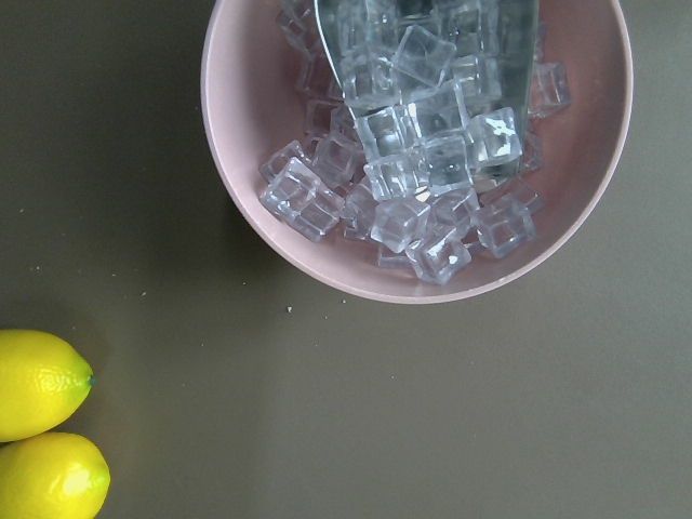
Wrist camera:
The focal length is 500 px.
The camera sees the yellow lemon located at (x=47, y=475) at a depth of 29.1 centimeters.
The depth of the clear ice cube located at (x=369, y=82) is 24.2 centimeters.
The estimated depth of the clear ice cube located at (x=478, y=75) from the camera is 23.7 centimeters.
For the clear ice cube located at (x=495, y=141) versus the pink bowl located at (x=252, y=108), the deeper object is the pink bowl.
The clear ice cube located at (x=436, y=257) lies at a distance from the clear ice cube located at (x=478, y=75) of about 9.0 centimeters.
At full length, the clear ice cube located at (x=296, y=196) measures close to 4.2 centimeters.
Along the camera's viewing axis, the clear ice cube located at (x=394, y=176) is 24.8 centimeters out.
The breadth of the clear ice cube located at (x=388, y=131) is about 2.5 centimeters.
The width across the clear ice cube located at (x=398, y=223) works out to 2.6 centimeters.
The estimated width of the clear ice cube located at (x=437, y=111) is 2.6 centimeters.
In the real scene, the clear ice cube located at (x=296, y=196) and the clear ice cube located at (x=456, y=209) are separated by 8.4 centimeters, point to point.
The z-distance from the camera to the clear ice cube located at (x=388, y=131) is 24.4 centimeters.
